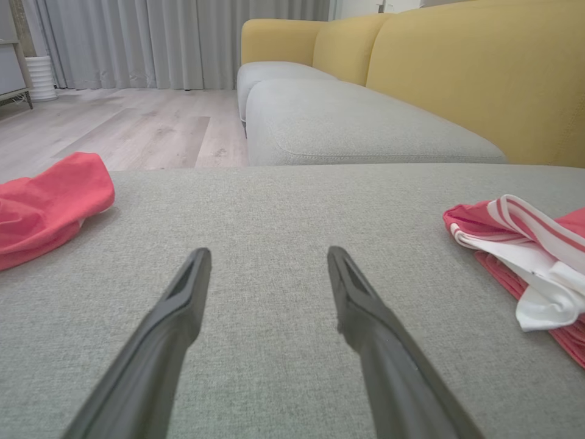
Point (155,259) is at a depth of 22.4 cm.
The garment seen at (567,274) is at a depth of 18.7 cm.
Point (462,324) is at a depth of 19.5 cm.
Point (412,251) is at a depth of 25.3 cm.
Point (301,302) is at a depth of 19.9 cm.
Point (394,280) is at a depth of 22.4 cm.
